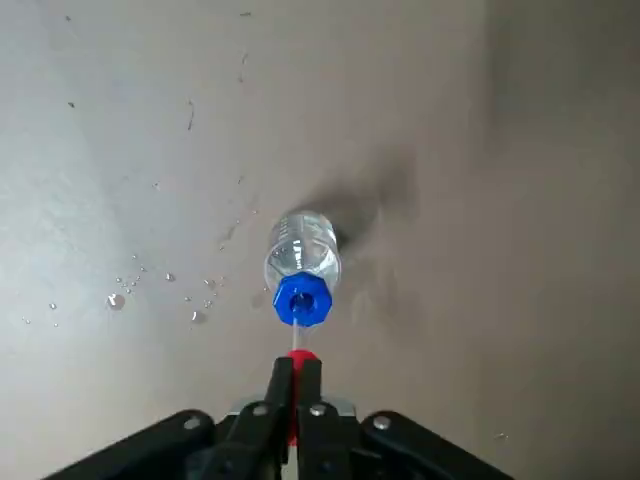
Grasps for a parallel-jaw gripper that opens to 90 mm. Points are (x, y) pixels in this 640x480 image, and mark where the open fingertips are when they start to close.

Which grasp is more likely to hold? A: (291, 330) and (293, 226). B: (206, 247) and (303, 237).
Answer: A

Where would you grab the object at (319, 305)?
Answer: [[257, 283], [349, 275]]

